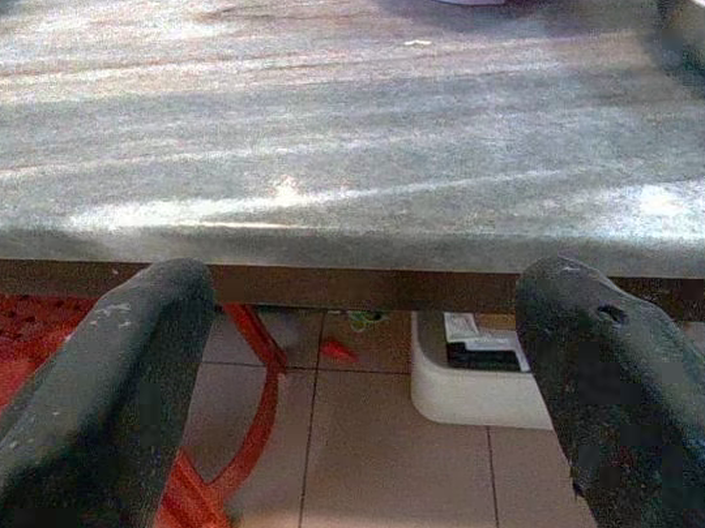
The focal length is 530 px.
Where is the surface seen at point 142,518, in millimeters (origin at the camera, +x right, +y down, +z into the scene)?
(-28, 34, 69)

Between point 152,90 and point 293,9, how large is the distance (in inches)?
2.86

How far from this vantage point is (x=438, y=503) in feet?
2.62

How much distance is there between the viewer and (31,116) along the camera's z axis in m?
0.18

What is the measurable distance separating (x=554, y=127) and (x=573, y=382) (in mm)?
112

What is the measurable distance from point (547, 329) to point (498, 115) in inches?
4.10

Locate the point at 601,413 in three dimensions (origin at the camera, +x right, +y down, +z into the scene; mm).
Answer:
(35, 21, 75)

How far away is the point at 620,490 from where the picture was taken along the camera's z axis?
72mm

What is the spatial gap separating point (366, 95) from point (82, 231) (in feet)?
0.34

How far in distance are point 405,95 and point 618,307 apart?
12.4cm

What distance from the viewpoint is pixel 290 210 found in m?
0.15

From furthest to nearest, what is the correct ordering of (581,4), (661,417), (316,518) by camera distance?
1. (316,518)
2. (581,4)
3. (661,417)

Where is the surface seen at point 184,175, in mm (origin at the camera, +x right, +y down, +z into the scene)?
(-53, -28, 164)

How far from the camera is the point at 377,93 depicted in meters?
0.18

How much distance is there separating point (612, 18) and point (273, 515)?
30.99 inches

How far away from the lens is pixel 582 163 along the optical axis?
0.16 metres

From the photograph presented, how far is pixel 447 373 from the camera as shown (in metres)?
0.74

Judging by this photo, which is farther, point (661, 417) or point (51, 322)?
point (51, 322)

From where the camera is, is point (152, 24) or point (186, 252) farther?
point (152, 24)

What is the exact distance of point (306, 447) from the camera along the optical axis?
85.2 centimetres

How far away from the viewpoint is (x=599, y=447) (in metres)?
0.08

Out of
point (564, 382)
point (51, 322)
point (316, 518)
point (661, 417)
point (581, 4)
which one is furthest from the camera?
point (316, 518)

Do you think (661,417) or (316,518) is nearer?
(661,417)
